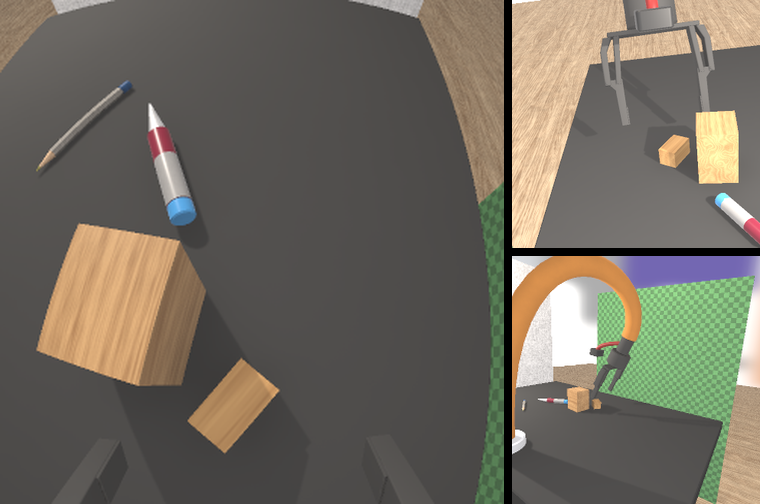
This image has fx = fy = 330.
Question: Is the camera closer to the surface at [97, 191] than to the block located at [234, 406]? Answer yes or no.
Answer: no

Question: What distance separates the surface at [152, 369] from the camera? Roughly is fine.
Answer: 12 centimeters

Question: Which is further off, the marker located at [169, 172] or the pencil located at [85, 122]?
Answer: the pencil

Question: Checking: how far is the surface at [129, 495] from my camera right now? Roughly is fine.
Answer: 15 centimeters

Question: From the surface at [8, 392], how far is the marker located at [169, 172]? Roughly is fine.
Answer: 18 centimeters

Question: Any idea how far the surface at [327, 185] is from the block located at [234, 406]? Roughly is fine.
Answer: 15 centimeters

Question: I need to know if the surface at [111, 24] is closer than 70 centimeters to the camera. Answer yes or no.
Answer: yes

